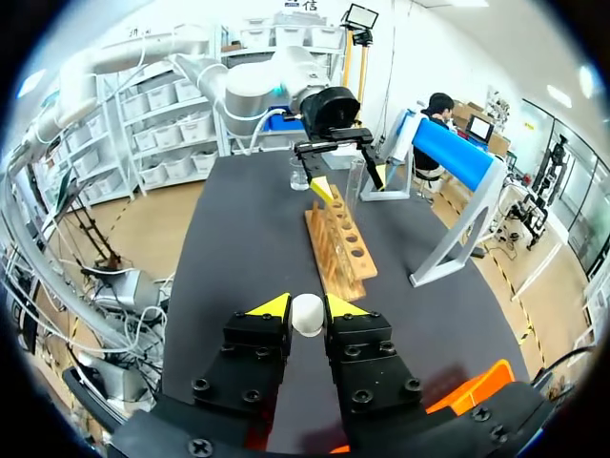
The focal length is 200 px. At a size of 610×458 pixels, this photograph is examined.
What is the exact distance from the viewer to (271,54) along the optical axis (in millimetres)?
1561

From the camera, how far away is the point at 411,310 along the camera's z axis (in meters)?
0.309

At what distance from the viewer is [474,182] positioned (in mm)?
236

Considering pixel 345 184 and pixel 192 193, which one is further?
pixel 192 193

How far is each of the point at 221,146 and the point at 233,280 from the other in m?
1.809

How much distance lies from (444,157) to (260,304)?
42.3 cm

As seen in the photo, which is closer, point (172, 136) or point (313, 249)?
point (313, 249)

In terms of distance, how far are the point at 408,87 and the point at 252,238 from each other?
9.724 feet

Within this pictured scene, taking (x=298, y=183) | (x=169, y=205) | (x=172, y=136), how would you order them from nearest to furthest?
(x=298, y=183) < (x=172, y=136) < (x=169, y=205)

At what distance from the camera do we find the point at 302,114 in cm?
31.5

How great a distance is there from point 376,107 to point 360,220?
246.1cm

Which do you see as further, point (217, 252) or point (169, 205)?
point (169, 205)

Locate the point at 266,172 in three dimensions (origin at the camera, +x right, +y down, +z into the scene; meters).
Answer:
(-0.146, -0.174, 0.666)

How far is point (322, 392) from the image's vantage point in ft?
0.693

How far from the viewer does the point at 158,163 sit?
6.261ft

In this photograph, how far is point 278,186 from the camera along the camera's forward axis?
0.598 m

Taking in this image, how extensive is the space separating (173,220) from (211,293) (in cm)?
166.2

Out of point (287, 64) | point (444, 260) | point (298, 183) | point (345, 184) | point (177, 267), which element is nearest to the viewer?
point (287, 64)

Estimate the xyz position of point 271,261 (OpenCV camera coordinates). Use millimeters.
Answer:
(-75, 77, 391)

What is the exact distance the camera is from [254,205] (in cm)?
52.3

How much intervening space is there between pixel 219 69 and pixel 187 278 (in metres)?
0.528

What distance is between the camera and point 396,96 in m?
2.183

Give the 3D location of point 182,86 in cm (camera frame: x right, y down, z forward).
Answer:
(-117.0, -126.2, 126.0)
